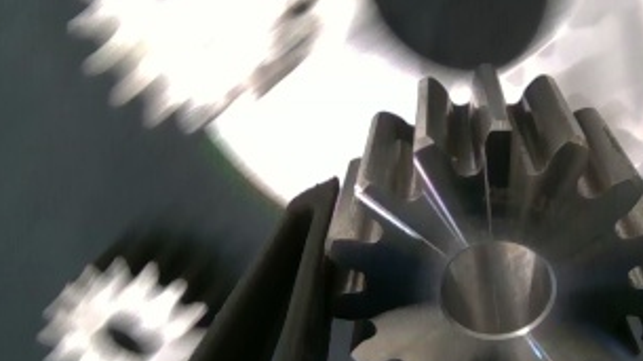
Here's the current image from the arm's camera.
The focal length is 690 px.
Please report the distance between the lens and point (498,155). about 9.2 cm
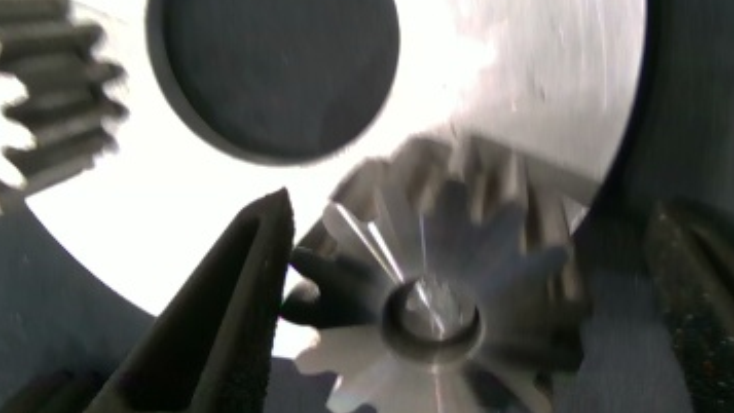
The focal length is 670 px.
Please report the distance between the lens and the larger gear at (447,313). about 10.9 cm
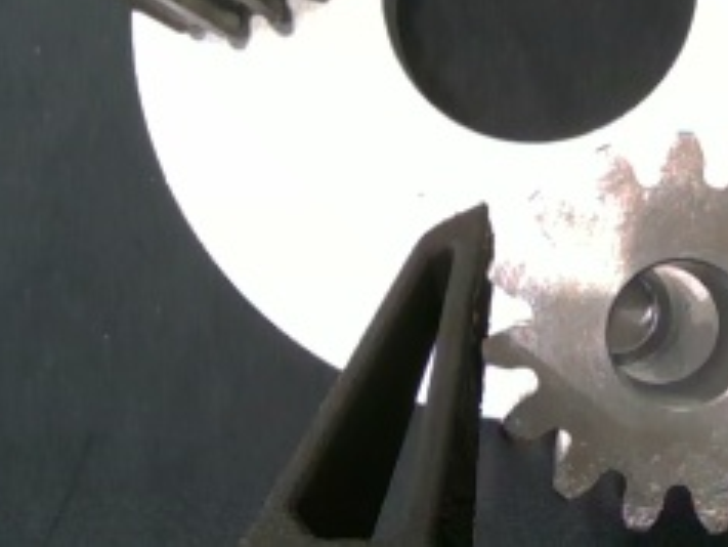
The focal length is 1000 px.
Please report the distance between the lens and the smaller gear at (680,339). about 10.6 cm
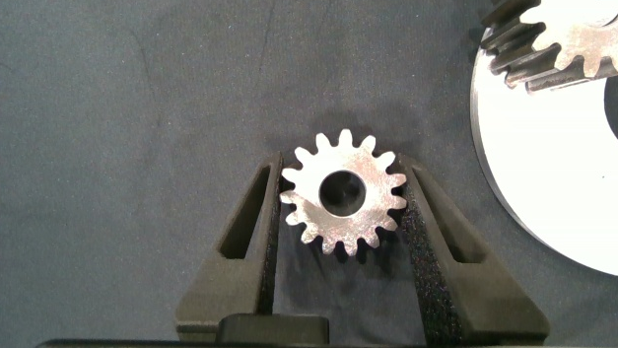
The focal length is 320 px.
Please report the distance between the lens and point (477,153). about 12.4 cm
